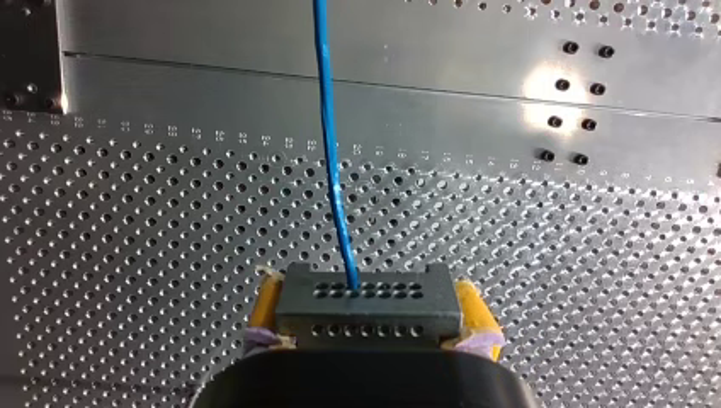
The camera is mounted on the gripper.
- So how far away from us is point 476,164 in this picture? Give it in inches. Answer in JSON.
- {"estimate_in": 17.8}
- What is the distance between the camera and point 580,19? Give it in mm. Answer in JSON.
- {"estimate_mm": 416}
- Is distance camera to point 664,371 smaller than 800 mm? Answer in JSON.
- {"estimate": true}
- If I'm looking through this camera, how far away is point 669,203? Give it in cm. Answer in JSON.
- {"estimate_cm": 46.6}
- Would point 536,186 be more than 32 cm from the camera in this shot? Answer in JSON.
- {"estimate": true}
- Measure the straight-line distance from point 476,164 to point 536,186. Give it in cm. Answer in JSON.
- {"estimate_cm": 5.8}
